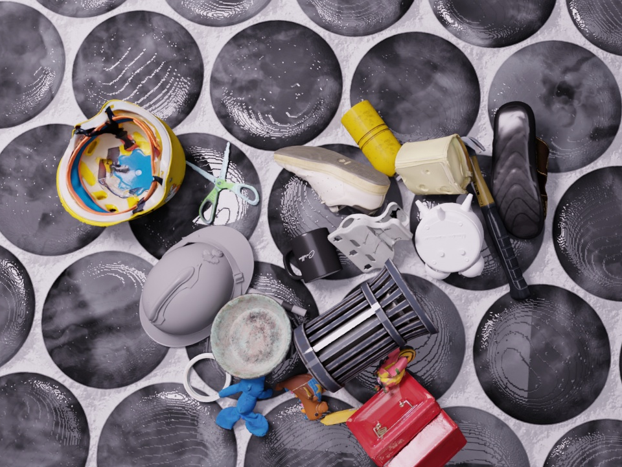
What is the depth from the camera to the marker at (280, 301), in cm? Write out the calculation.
Edge pixels: (247, 289), (307, 314)
True size across the line of sight ≈ 12.8 cm
Size in pixels = √((307 − 247)² + (314 − 289)²) = 65 px
Focal length ≈ 590 px
Depth = focal length × true size ÷ size in pixels = 590 × 12.8 ÷ 65 = 116.2 cm
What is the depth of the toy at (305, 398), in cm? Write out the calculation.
Edge pixels: (288, 379), (326, 414)
True size across the line of sight ≈ 9.9 cm
Size in pixels = √((326 − 288)² + (414 − 379)²) = 52 px
Depth = focal length × true size ÷ size in pixels = 590 × 9.9 ÷ 52 = 112.3 cm
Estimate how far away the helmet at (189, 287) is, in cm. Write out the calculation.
Edge pixels: (240, 232), (149, 337)
True size across the line of sight ≈ 26.0 cm
Size in pixels = √((240 − 149)² + (337 − 232)²) = 139 px
Depth = focal length × true size ÷ size in pixels = 590 × 26.0 ÷ 139 = 110.4 cm
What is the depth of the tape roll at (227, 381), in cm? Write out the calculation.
Edge pixels: (188, 361), (219, 398)
True size across the line of sight ≈ 9.4 cm
Size in pixels = √((219 − 188)² + (398 − 361)²) = 48 px
Depth = focal length × true size ÷ size in pixels = 590 × 9.4 ÷ 48 = 115.5 cm
